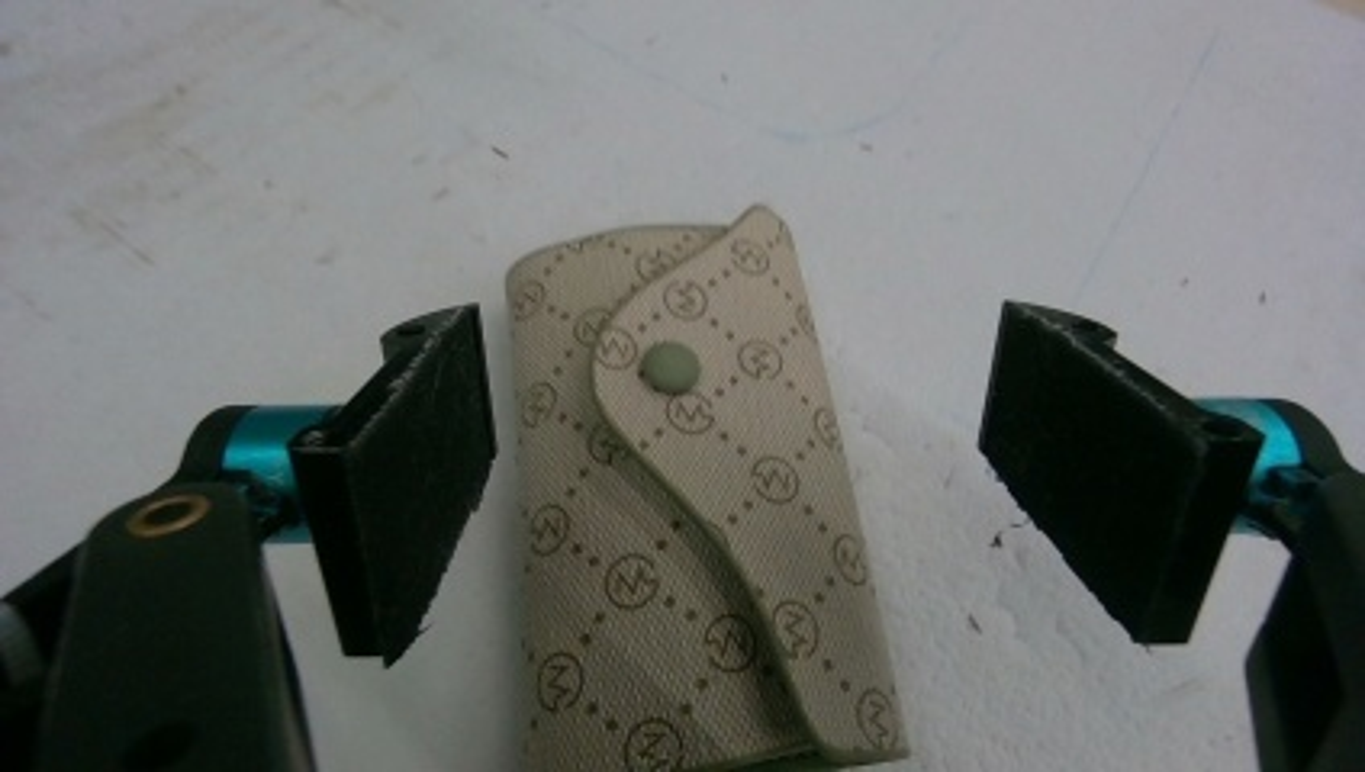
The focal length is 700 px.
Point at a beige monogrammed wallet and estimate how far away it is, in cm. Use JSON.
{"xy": [709, 664], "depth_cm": 10.5}
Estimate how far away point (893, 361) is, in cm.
16.7
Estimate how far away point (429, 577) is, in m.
0.087
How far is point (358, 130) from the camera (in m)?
0.194
